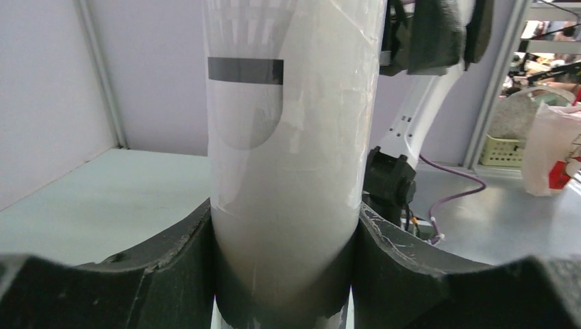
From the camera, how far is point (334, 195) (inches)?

That's 3.5 in.

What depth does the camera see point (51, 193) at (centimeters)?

Maybe 65.3 cm.

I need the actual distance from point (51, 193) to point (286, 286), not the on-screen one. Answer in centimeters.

My estimate is 77.6 cm.

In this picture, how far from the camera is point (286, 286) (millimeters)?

About 95 mm from the camera.

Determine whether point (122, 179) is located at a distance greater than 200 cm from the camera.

no

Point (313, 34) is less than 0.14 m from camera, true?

yes

